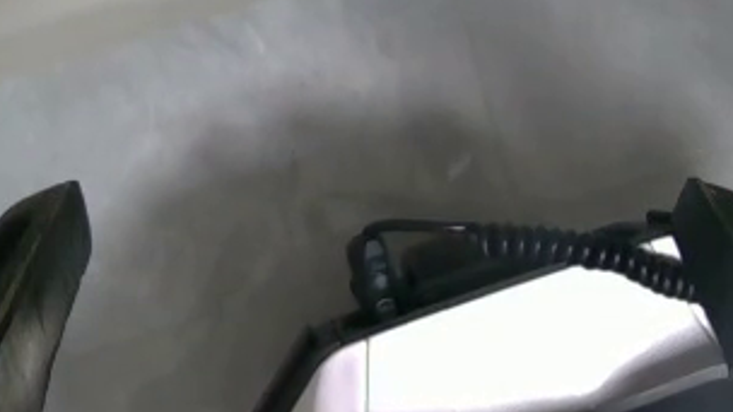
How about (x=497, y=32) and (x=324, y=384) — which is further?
(x=497, y=32)

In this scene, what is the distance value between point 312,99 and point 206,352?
22.8cm

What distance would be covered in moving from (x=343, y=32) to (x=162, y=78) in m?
0.150

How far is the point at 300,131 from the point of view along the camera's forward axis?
644 millimetres

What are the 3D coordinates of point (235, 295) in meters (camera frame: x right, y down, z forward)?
(-0.109, 0.075, 0.647)

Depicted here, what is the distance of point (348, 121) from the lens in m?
0.651

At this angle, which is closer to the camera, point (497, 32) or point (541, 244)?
point (541, 244)

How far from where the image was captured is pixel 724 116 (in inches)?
27.86

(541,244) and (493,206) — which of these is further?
(493,206)

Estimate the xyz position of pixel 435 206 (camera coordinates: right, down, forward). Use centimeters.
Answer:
(5.8, 0.1, 67.0)

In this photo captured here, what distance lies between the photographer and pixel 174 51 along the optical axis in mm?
622

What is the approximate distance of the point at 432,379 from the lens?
1.456ft

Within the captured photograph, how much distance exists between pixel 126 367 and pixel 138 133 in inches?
7.60

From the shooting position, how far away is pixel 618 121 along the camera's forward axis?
0.692 meters

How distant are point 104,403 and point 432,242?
0.334 metres

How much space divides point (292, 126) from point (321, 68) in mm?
52

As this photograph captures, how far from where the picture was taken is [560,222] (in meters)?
0.690

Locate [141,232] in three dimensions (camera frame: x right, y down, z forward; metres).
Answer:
(-0.183, 0.022, 0.628)

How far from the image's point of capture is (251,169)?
0.640 m

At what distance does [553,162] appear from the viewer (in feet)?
2.248

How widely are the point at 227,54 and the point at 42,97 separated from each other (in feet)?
0.488
